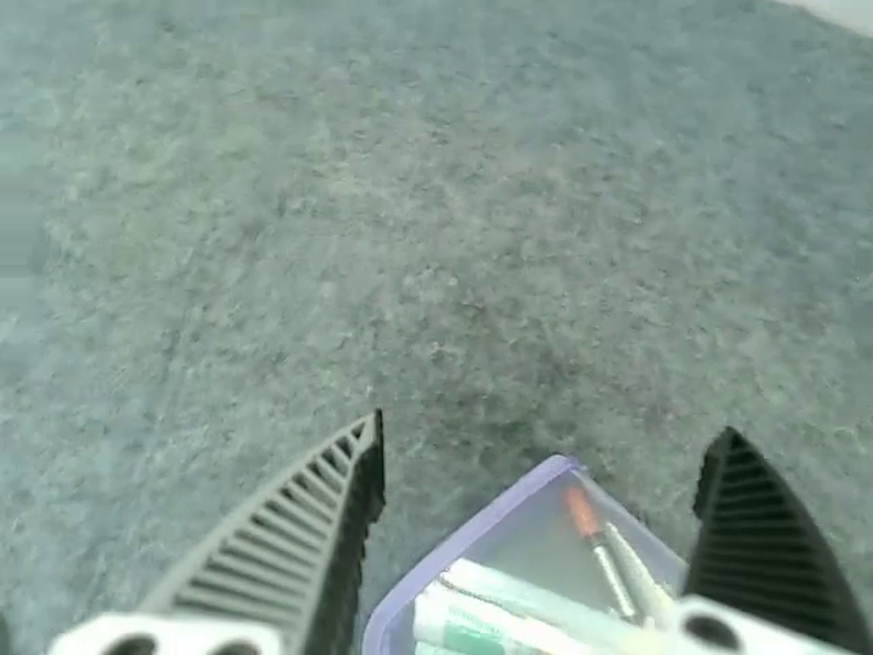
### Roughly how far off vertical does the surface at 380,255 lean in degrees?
About 90°

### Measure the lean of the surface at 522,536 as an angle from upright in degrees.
About 89°

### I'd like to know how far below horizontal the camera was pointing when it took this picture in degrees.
About 67°

